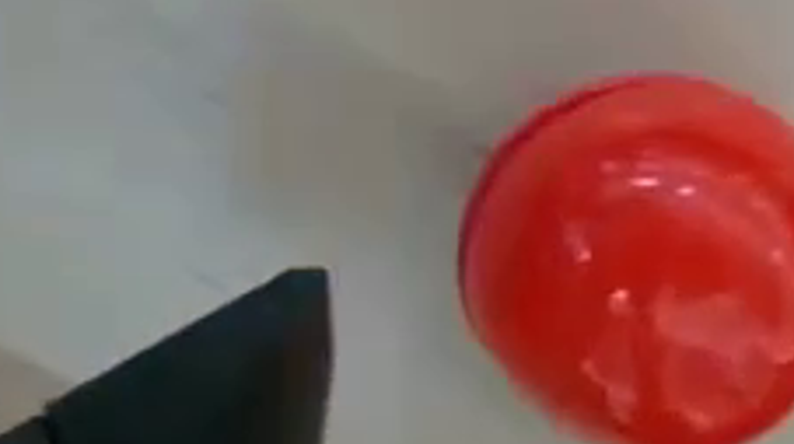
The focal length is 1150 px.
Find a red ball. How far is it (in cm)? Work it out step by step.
Position in the image: (652, 222)
Opposite edges: (574, 427), (739, 95)
Span in pixels = √((739 - 574)² + (427 - 95)²) = 371 px
Real span ≈ 5.2 cm
Distance = focal length × real span / span in pixels = 1150 × 5.2 / 371 = 16.1 cm
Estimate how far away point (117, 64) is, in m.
0.181
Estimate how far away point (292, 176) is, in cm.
18.5
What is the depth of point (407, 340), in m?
0.191
